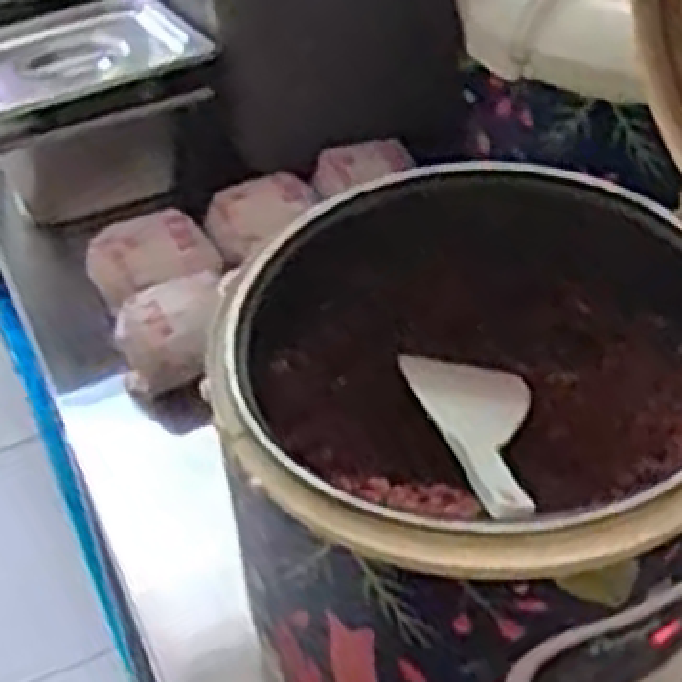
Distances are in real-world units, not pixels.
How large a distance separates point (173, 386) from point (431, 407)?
23.6cm

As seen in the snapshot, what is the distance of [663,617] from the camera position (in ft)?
1.855

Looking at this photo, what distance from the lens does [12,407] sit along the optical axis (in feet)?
6.316

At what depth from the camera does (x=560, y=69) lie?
2.525 ft

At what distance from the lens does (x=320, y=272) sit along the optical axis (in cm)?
66.5

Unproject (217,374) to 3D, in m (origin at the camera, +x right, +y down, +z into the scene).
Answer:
(-0.055, 0.015, 0.595)

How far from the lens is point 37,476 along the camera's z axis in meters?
1.949

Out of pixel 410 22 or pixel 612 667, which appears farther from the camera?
pixel 410 22

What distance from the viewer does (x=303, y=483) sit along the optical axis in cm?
55.1

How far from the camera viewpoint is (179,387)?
85.5 cm

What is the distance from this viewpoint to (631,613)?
0.552 m

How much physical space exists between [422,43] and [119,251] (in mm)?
324

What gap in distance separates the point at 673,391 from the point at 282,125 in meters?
0.506

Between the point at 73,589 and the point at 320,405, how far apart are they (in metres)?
1.500

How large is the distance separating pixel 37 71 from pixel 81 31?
0.161 feet

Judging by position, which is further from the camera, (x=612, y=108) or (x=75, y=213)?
(x=75, y=213)

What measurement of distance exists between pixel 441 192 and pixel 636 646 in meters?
0.245

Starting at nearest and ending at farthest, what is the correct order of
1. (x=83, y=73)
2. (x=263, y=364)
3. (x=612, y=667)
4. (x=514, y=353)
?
(x=612, y=667)
(x=263, y=364)
(x=514, y=353)
(x=83, y=73)

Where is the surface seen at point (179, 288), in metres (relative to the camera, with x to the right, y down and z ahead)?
(-0.104, -0.034, 0.861)

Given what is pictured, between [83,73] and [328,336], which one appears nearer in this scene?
[328,336]

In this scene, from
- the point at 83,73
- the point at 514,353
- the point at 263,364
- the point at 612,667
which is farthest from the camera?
the point at 83,73

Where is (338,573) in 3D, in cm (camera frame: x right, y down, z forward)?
(-0.1, 9.5, 55.1)

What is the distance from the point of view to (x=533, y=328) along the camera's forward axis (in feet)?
2.457
